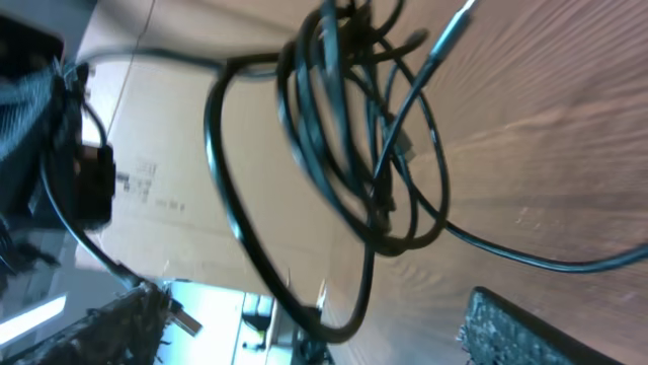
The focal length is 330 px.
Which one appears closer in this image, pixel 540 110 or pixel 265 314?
pixel 540 110

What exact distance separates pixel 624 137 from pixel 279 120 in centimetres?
83.0

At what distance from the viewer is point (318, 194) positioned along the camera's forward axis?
959mm

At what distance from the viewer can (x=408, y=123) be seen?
1.886 feet

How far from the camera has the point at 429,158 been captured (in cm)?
46.7

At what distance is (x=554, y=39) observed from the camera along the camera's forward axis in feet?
0.93

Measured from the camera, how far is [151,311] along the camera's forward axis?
87mm

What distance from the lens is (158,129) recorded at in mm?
899

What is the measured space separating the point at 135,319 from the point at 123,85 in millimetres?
1004

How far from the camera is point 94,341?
66mm

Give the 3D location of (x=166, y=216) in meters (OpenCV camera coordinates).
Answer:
(-0.407, 0.094, 0.863)

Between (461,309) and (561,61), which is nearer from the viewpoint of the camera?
(561,61)

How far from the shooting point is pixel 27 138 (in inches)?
5.81

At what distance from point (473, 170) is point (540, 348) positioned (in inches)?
12.84

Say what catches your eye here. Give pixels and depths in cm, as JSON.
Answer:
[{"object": "cardboard", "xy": [173, 219], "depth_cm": 86.5}]

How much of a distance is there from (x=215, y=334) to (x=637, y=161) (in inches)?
134.36

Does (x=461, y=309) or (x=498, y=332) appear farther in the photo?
(x=461, y=309)

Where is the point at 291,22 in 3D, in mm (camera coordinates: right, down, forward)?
(-88, -463, 961)
